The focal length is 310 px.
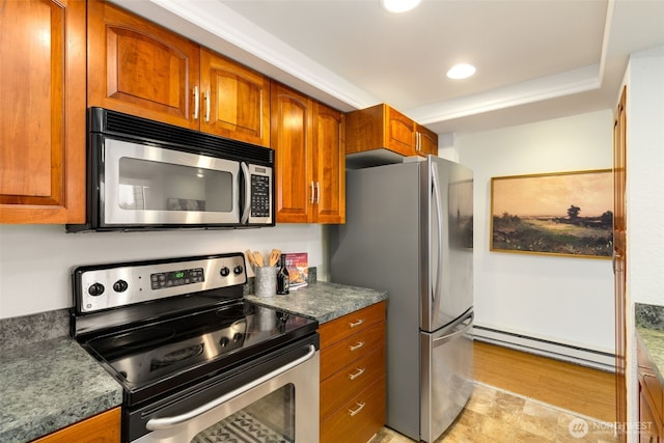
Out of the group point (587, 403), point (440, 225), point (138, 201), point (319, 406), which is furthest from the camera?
point (587, 403)

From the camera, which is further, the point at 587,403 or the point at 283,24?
the point at 587,403

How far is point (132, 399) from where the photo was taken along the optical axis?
0.85 metres

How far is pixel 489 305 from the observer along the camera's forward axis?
3.34 m

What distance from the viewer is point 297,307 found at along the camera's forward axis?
1620 mm

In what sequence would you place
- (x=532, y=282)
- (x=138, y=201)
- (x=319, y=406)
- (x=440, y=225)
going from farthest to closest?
(x=532, y=282) → (x=440, y=225) → (x=319, y=406) → (x=138, y=201)

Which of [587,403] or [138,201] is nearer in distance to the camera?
[138,201]

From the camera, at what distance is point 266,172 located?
63.7 inches

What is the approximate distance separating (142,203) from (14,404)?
0.66m

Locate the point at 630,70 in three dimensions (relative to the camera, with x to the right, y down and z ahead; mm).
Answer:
(1345, -683, 1414)

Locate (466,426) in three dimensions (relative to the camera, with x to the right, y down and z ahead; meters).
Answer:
(0.87, 1.33, 2.04)

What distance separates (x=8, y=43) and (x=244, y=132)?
825 mm

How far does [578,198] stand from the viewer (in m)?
2.88

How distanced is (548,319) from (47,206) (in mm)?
3727

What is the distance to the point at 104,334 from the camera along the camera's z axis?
4.17 ft

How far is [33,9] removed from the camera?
0.96 m

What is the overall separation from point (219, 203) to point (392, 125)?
1.27m

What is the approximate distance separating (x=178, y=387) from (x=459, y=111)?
2.47 meters

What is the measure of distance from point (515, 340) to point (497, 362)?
0.42 m

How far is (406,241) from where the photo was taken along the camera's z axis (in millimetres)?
1910

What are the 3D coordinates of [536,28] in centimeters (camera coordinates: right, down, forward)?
(103, -97, 157)

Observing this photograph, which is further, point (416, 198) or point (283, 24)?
point (416, 198)

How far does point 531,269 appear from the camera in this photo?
10.2 ft
